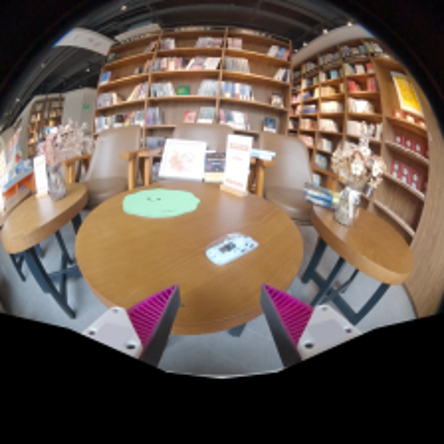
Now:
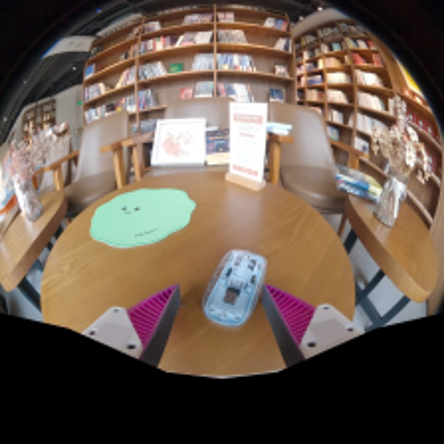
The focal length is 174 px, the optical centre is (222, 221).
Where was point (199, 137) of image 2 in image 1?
[199, 158]
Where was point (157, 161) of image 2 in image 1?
[163, 174]
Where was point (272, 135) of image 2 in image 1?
[258, 160]
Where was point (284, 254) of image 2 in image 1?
[254, 227]
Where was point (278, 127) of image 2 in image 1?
[264, 154]
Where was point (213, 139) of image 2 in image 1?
[211, 160]
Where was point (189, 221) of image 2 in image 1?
[195, 208]
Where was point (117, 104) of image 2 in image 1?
[127, 116]
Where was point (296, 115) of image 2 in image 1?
[282, 144]
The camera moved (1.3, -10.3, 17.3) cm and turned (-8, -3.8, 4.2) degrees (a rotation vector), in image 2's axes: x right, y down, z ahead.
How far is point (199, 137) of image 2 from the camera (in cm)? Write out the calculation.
Same point in image 1: (199, 158)
Lens distortion: too large to triangulate
Depth by eye ≈ 88.9 cm
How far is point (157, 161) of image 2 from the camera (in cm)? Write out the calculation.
Same point in image 1: (163, 174)
Lens distortion: too large to triangulate
Depth by eye ≈ 87.8 cm
